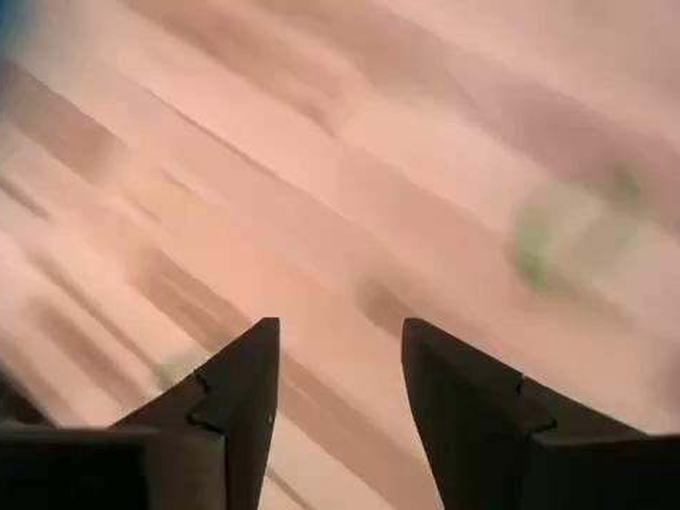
Compute the depth of pixel column 591, row 99 in camera coordinates. (Unit: centimetres) Reply in plain English. Roughly 26.9 centimetres from the viewpoint.
Distance of pixel column 428, row 400 from the lens? (Unit: centimetres) Reply in plain English. It's about 8.9 centimetres away.
So how far is pixel column 442, row 412 from pixel column 251, row 176? (Unit: centimetres) Reply in plain English. approx 26.9 centimetres
Can you tell how much farther the camera is from pixel column 442, row 258 than from pixel column 442, row 412? (Unit: centimetres) Reply in plain English. Approximately 20.8 centimetres.
Straight-line distance, pixel column 149, row 352 to pixel column 591, row 99? (Unit: centimetres) Reply in plain English. Close to 34.2 centimetres.
Pixel column 149, row 352 or pixel column 514, row 37, farther from camera? Reply in plain English. Pixel column 149, row 352 is more distant.
